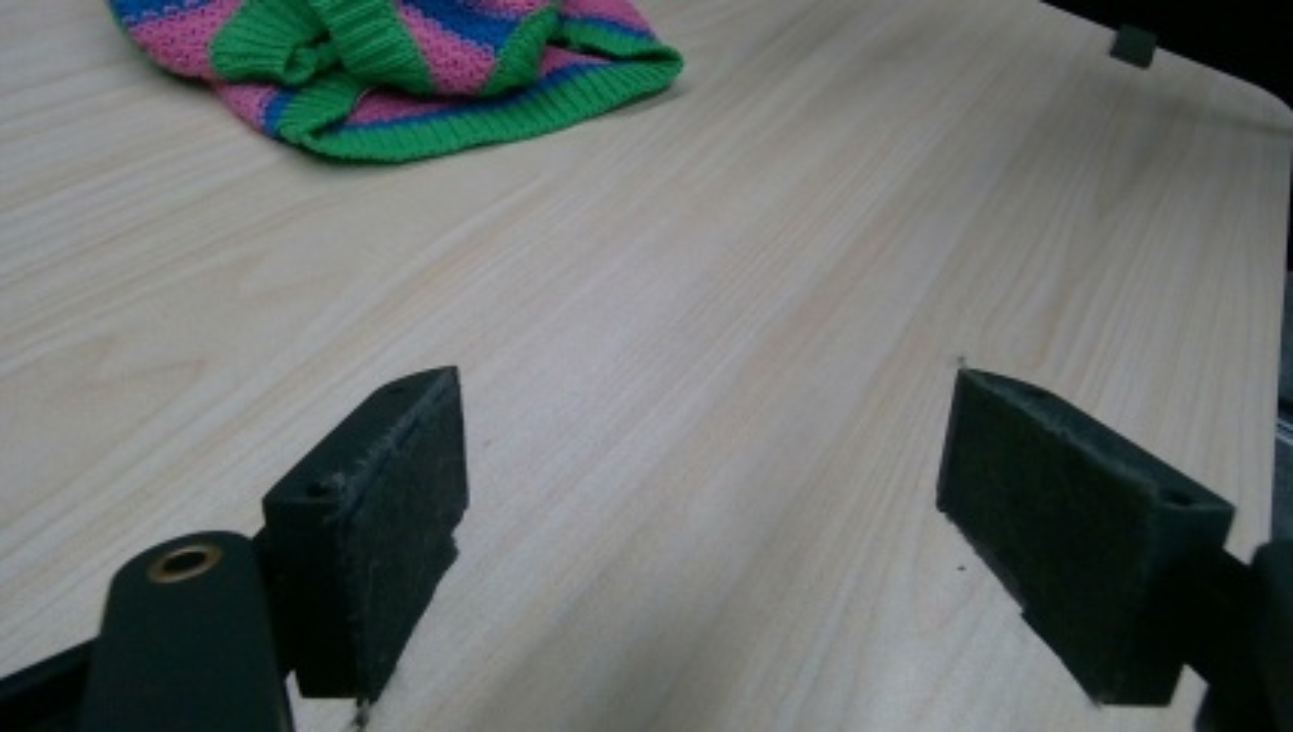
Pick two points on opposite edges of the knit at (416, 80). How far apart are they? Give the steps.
Actual span ≈ 16.1 cm
Endpoints: (205, 80), (669, 80)
Apparent span = 669 - 205 = 464 px
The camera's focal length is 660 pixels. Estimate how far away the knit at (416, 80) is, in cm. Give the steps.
Distance = focal length * actual span / apparent span = 660 * 16.1 / 464 = 22.9 cm
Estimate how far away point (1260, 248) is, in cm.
25.9
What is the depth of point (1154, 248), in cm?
24.8
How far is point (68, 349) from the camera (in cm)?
15.7
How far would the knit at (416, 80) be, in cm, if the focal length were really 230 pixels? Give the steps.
Distance = focal length * actual span / apparent span = 230 * 16.1 / 464 = 8.0 cm
